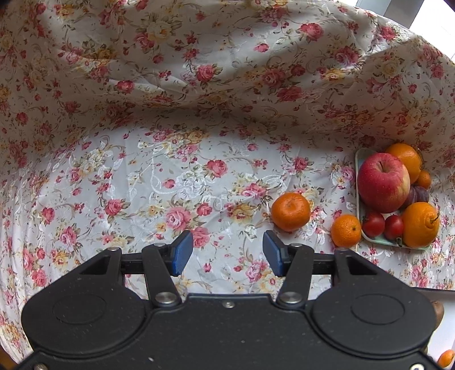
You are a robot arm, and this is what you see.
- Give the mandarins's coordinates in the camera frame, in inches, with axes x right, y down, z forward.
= (2.5, 1.1, 8.4)
